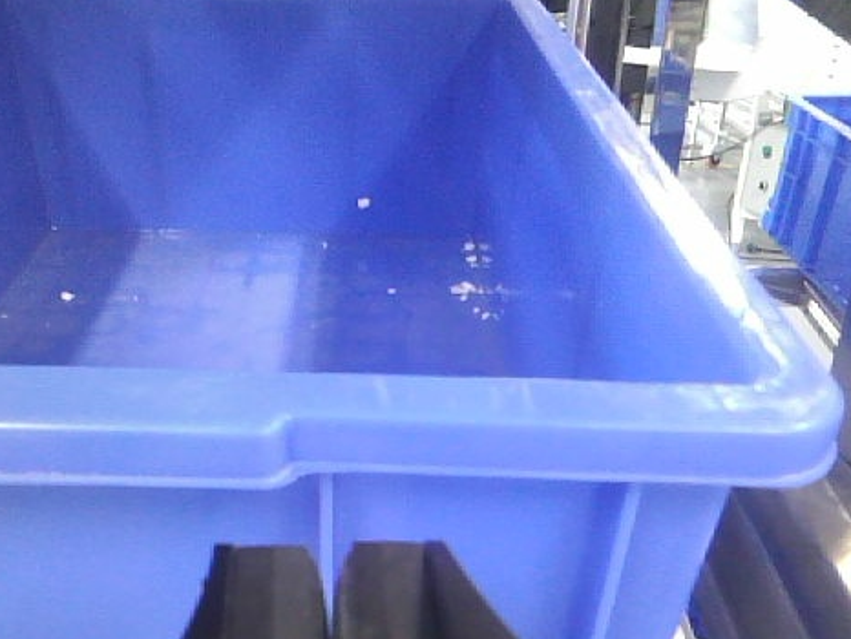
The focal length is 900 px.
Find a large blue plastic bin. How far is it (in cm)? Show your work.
Position in the image: (837, 134)
Edge pixels: (804, 269), (844, 98)
Apparent size = √((844 − 804)² + (269 − 98)²) = 176 px
True size ≈ 18.5 cm
Depth = focal length × true size ÷ apparent size = 900 × 18.5 ÷ 176 = 94.6 cm
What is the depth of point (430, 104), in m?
0.603
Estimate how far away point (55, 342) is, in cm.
52.9
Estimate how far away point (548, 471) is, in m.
0.188
